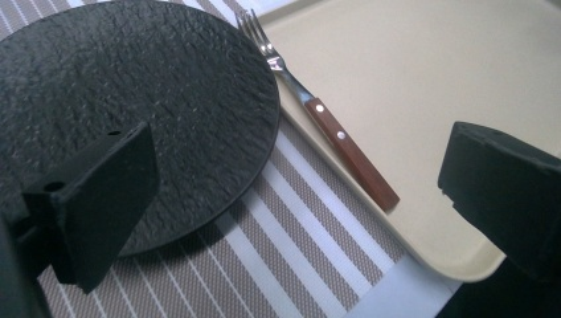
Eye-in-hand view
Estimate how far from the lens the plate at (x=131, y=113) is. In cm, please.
20.6cm.

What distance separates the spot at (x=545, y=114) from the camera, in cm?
Somewhere near 26.6cm.

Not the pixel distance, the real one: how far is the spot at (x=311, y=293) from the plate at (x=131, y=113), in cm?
Roughly 17.3cm.

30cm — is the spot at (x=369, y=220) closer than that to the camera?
yes

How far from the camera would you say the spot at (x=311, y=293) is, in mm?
174mm or so.

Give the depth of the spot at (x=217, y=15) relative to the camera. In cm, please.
About 27.4cm from the camera.

